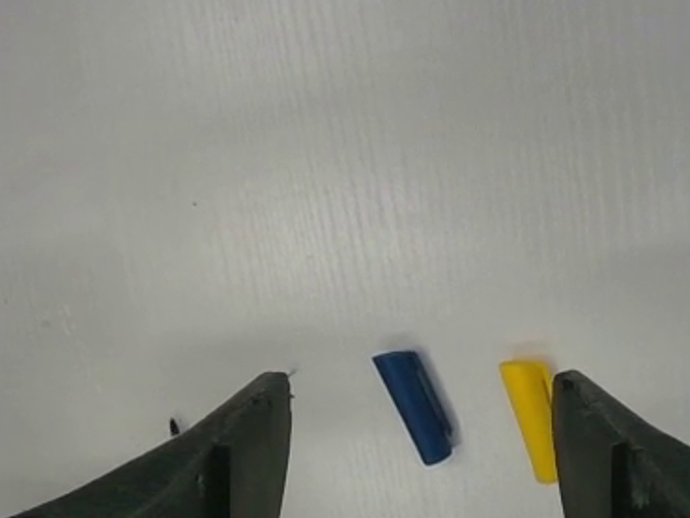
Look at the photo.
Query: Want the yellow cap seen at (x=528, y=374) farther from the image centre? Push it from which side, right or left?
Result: Left.
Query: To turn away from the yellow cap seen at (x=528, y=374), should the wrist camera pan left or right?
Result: Left.
